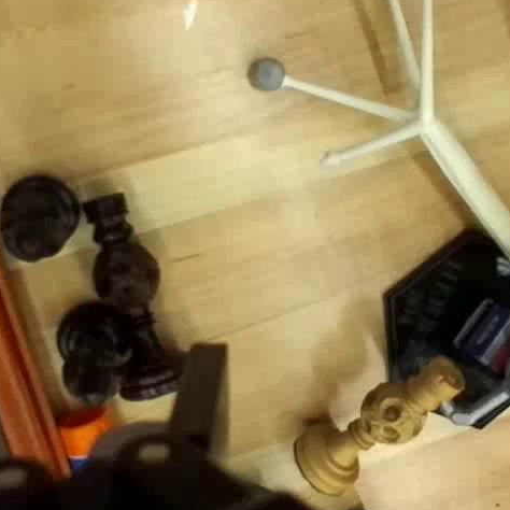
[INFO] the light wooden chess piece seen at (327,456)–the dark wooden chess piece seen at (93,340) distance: 10 cm
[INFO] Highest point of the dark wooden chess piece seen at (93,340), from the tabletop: 5 cm
